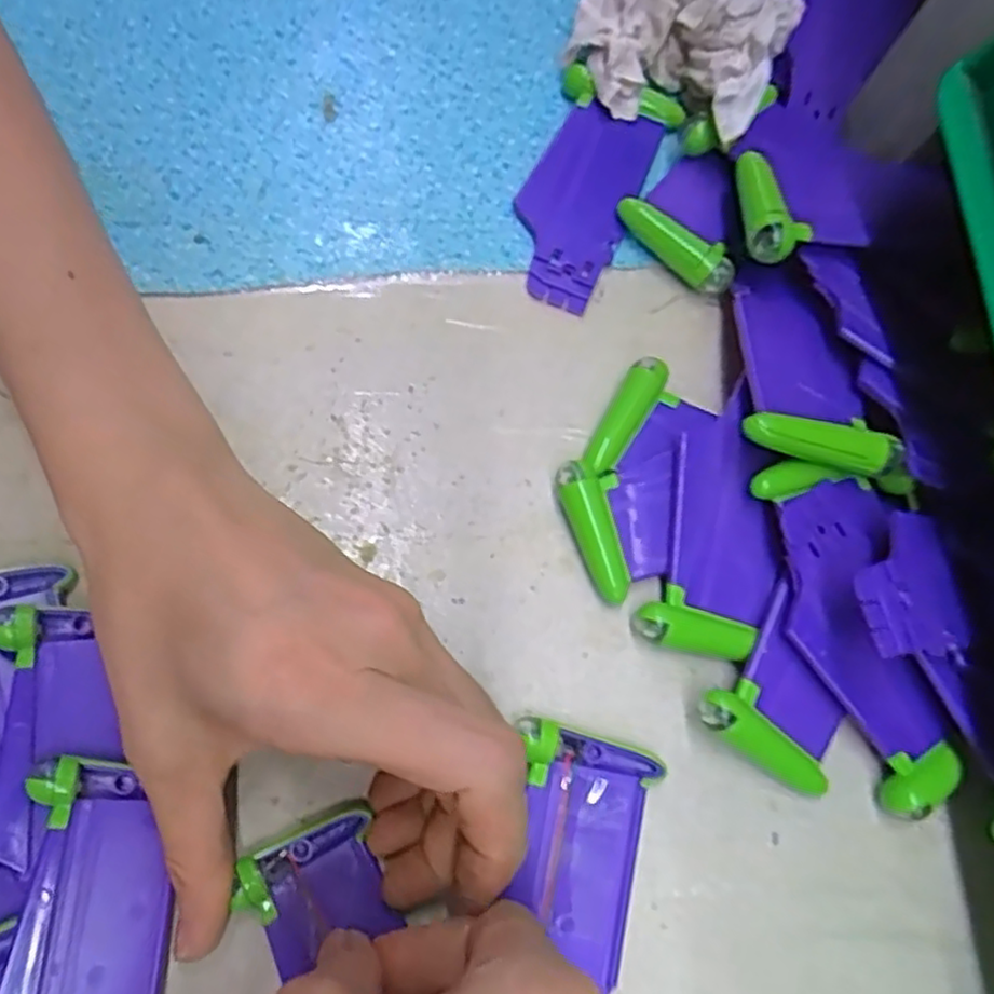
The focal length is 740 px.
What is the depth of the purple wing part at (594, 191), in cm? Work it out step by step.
Endpoints: (642, 116), (558, 307)
Real size: about 7.3 cm
Size in the image = sqrt((642 - 558)^2 + (307 - 116)^2) = 209 px
Depth = focal length * real size / size in the image = 740 * 7.3 / 209 = 25.8 cm
